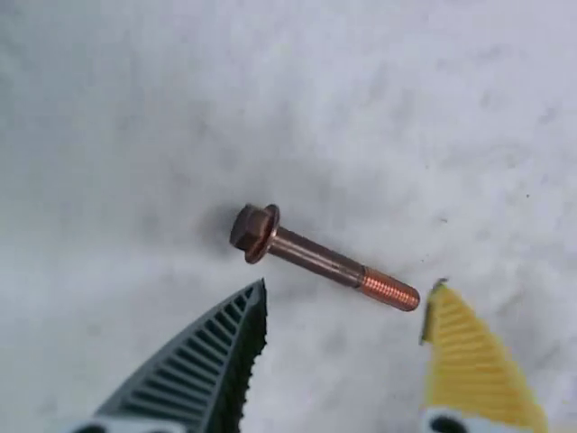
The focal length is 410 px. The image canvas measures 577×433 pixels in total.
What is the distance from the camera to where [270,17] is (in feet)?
0.46

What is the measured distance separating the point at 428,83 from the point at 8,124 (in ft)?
0.47

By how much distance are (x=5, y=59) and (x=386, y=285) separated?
149 millimetres

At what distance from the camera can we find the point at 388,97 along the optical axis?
0.15m

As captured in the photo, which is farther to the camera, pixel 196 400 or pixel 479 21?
pixel 479 21

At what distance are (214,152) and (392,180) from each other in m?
0.07

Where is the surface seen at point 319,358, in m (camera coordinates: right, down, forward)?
(0.012, 0.056, 0.161)

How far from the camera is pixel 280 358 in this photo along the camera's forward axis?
0.16 metres

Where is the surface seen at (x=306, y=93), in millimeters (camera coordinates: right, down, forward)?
(6, -44, 145)

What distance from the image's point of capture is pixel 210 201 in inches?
5.62

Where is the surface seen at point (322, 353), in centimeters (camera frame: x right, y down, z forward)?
(1.3, 5.4, 16.1)

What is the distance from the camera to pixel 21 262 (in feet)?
0.43

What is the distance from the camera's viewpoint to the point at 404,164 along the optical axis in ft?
0.52

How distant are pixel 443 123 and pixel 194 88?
94mm

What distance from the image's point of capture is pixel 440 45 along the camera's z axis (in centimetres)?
15.3

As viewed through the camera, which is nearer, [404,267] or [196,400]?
[196,400]

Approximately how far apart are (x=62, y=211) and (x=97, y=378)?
59mm

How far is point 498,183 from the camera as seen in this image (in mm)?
167

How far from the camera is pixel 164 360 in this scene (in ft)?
0.30

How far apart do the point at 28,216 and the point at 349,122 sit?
11.3 cm

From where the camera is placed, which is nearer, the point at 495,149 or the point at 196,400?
the point at 196,400
